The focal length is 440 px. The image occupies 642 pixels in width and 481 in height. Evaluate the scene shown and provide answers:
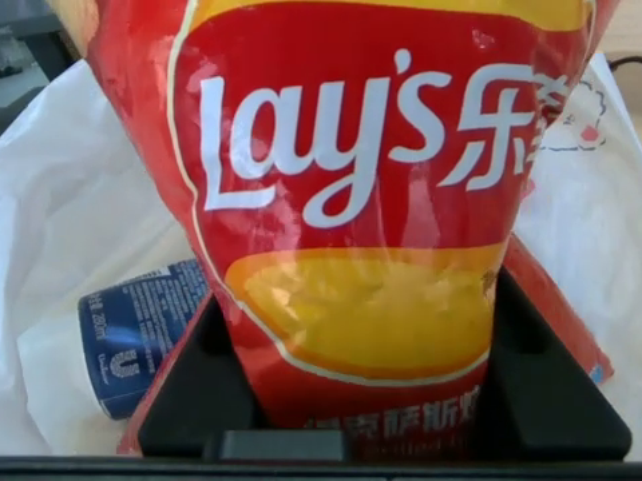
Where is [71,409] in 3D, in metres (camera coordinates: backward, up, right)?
(-0.209, -0.081, -0.120)

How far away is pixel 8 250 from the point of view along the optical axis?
15.1 centimetres

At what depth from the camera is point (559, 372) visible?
76mm

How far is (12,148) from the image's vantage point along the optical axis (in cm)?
15.1

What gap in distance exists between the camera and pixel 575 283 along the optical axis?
0.167m

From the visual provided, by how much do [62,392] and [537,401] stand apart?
225mm

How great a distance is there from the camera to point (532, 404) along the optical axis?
7.0 centimetres

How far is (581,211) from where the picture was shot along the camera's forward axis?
0.184 meters

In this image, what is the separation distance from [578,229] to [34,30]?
0.607 m

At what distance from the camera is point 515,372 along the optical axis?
0.076 m

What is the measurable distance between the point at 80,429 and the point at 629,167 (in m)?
0.267

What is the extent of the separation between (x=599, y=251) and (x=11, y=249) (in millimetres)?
218

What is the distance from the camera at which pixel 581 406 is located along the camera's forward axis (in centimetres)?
6.9

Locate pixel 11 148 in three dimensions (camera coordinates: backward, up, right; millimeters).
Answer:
(-151, 32, -108)

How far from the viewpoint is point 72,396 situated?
214 millimetres

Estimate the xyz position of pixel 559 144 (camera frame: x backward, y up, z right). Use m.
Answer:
(-0.209, 0.046, 0.115)
